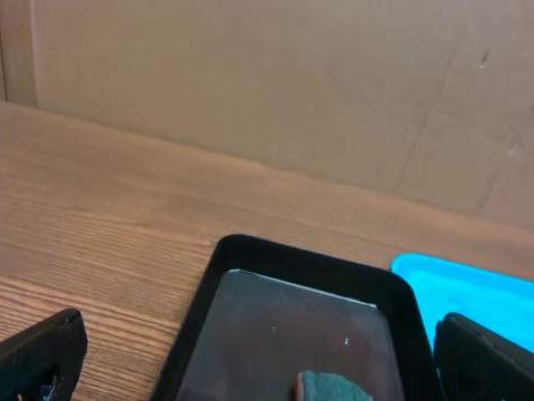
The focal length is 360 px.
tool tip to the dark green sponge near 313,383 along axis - 0.096 metres
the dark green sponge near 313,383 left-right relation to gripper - Right
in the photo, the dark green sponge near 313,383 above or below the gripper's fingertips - Below
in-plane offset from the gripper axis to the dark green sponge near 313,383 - 0.036 metres to the right / 0.148 metres down
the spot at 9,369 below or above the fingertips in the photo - Below
